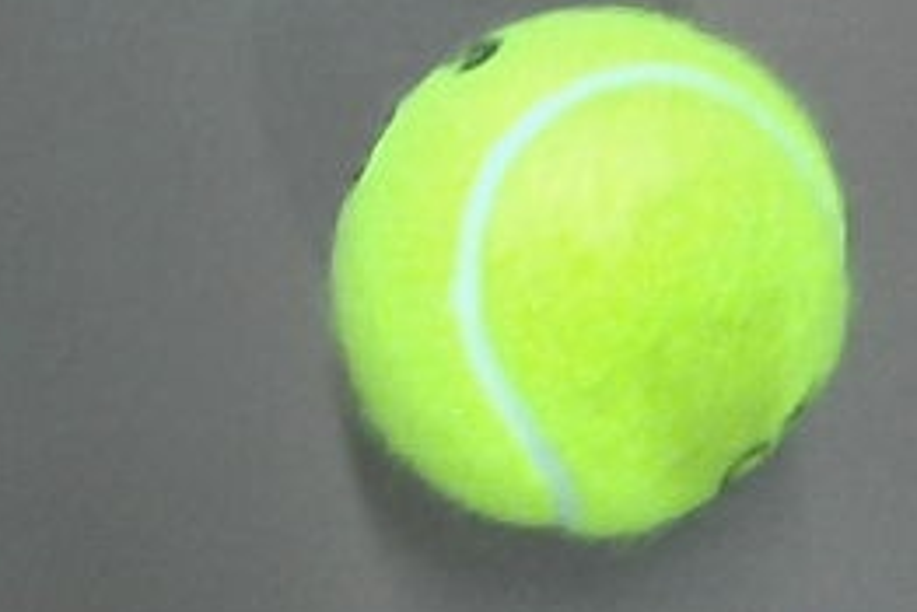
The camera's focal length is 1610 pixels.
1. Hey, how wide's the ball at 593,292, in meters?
0.067 m
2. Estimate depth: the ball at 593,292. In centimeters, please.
19.0 cm
